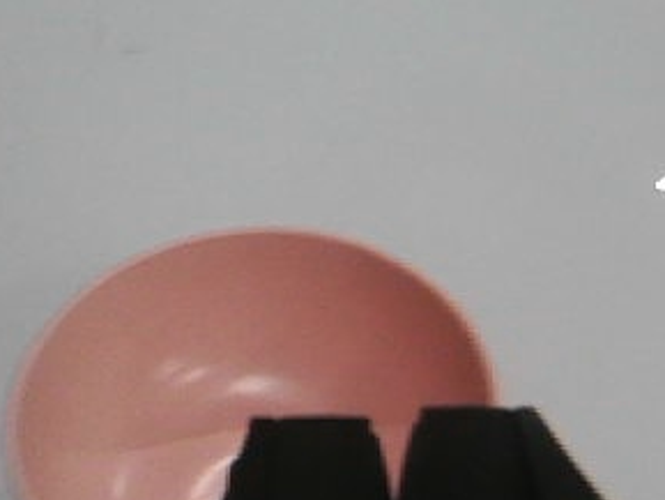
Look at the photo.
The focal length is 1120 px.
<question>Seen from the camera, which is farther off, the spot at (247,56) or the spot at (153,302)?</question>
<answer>The spot at (247,56) is further.</answer>
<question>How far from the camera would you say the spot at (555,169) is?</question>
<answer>Around 50.3 cm.</answer>
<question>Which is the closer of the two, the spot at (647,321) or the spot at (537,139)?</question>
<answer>The spot at (647,321) is nearer the lens.</answer>
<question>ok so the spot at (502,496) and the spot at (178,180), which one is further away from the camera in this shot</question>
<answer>It's the spot at (178,180).</answer>
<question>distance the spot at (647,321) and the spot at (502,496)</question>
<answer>I'd say 35.2 cm.</answer>
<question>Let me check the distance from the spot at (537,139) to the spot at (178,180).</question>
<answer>~16.6 cm</answer>
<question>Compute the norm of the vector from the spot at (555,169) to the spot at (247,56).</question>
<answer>Straight line: 16.5 cm.</answer>
